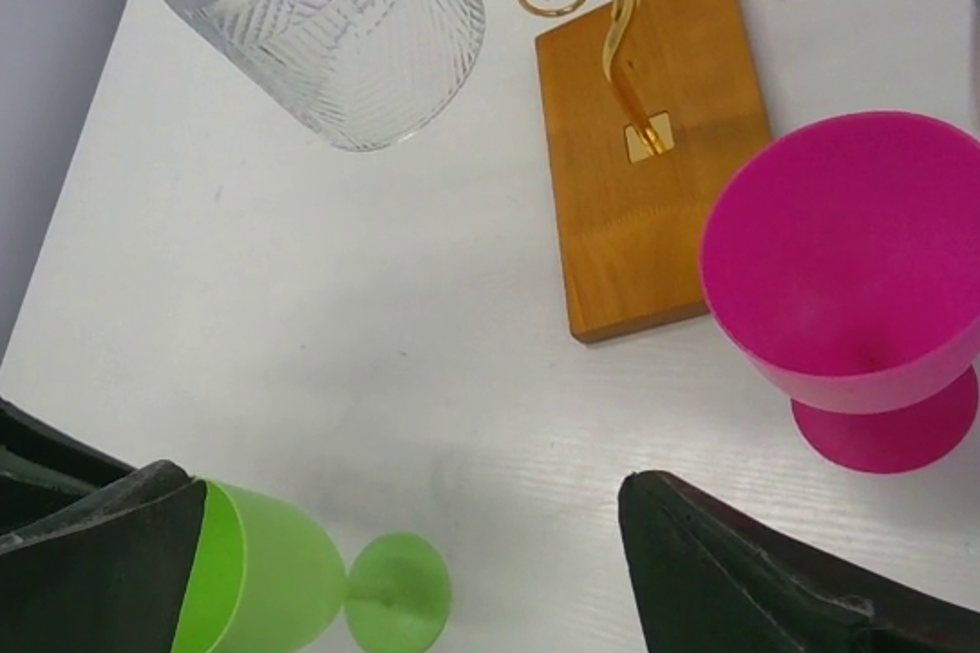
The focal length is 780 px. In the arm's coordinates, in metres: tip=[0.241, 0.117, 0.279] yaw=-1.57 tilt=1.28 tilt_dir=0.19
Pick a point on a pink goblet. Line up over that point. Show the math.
Pink goblet: pixel (859, 234)
Going straight down, the gripper lands at: (738, 590)
Error right in the image ≈ 0.081 m
Error up in the image ≈ 0.102 m
Image right, in the arm's axes = (cos(yaw), sin(yaw)) = (cos(-1.57), sin(-1.57)) = (0.001, -1.000)
Image up, in the arm's axes = (-sin(yaw), cos(yaw)) = (1.000, 0.001)
Move = error right × image right + error up × image up = 0.081 × (0.001, -1.000) + 0.102 × (1.000, 0.001) = (0.102, -0.081) m
Goal = tip + move = (0.241, 0.117) + (0.102, -0.081) = (0.343, 0.036) m
Length of the move = √(0.102² + (-0.081)²) = 0.130 m
Lined up before moving (within 0.02 m)? 0.130 ≥ 0.02, so no
